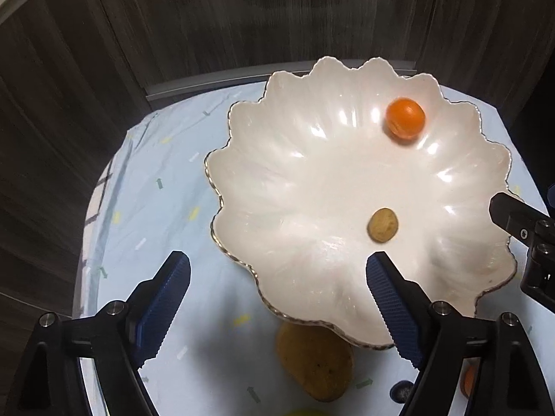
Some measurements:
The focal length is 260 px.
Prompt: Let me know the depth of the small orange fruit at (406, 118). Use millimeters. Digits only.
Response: 239

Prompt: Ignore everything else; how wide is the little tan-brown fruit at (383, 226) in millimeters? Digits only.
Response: 30

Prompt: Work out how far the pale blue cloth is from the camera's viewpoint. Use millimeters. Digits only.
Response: 263

